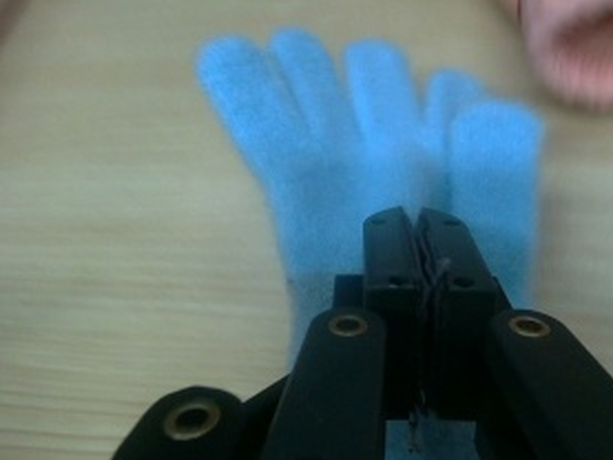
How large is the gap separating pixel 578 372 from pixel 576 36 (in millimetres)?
93

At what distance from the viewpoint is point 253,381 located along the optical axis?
0.446 ft

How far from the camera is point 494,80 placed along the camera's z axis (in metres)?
0.150

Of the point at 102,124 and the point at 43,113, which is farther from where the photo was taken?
the point at 43,113

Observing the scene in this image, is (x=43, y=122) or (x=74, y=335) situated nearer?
(x=74, y=335)

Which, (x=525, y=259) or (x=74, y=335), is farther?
(x=74, y=335)

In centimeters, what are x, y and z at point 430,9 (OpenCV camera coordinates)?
(4.6, -8.2, 17.4)

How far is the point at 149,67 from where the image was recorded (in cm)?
22.2

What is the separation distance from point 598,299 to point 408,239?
0.199ft

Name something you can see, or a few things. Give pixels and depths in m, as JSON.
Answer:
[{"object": "light blue knit glove", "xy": [359, 120], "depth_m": 0.120}]

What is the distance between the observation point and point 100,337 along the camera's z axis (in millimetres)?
164

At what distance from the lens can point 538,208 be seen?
12.6 centimetres

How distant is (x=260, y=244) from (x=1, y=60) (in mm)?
209

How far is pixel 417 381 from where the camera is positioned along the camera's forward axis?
0.253 feet

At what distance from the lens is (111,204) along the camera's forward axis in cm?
19.1

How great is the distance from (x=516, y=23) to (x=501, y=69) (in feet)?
0.069

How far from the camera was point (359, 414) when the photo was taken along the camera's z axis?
0.053m

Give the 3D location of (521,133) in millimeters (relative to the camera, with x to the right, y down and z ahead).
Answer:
(46, -20, 97)
